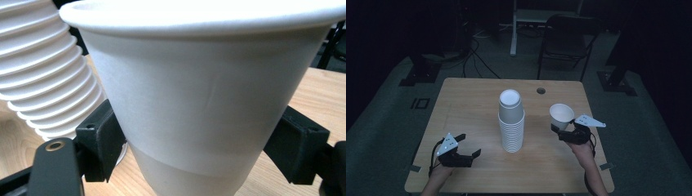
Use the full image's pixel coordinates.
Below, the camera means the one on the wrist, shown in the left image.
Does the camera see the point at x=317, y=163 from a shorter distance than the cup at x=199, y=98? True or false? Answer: False.
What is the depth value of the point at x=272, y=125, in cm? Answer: Looks like 6.0 cm.
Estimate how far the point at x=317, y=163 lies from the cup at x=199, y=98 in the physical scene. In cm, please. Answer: Straight line: 5.7 cm.
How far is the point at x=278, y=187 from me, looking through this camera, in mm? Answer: It's 206 mm away.
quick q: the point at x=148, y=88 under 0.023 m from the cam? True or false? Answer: False.
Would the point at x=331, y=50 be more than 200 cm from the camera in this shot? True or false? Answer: False.
